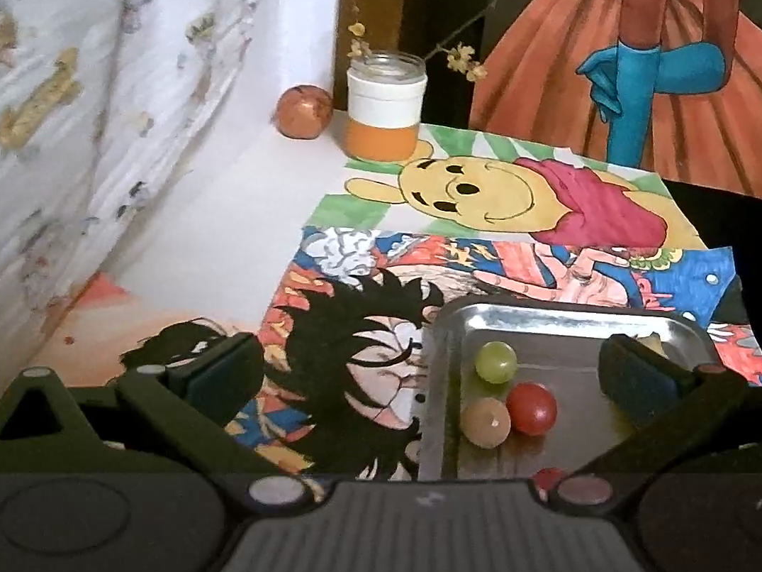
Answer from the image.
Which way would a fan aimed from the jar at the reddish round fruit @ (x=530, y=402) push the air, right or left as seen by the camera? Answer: right
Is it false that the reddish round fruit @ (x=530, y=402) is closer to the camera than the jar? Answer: no
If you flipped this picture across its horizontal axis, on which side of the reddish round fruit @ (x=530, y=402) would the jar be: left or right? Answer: left
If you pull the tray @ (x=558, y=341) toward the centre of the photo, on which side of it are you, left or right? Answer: left
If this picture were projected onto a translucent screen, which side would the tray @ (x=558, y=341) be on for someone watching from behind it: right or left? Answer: left
